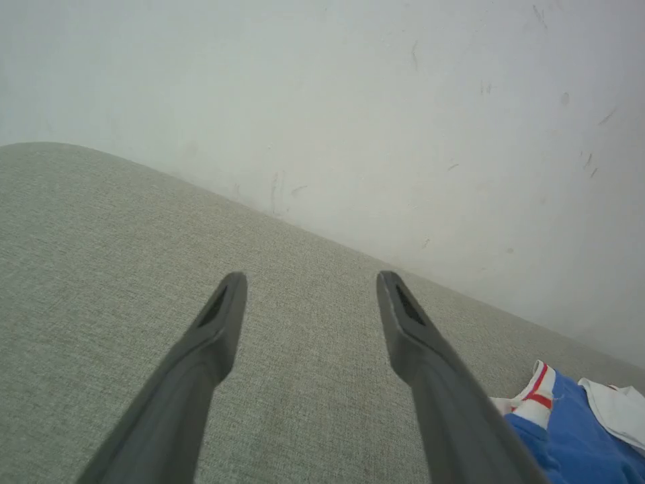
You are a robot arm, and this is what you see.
Prompt: From this vantage point, how far off is the surface at column 389, row 216?
Response: I'd estimate 0.526 m.

Prompt: Which is closer: the surface at column 480, row 125, the surface at column 120, row 353?
Response: The surface at column 120, row 353, by the look of it.

Prompt: Tell me if the surface at column 567, row 452 is nearer to the camera than 0.096 m. (yes/no)
Response: no

Prompt: What's the z-distance of the surface at column 195, row 59 from the camera?
Response: Estimated at 0.455 m.

Prompt: So how far is the surface at column 120, row 353 from the surface at column 17, row 52?
Response: 0.578 m

Prompt: Verify: the surface at column 17, row 348 has smaller depth from the camera than the surface at column 17, row 52. (yes/no)
Response: yes

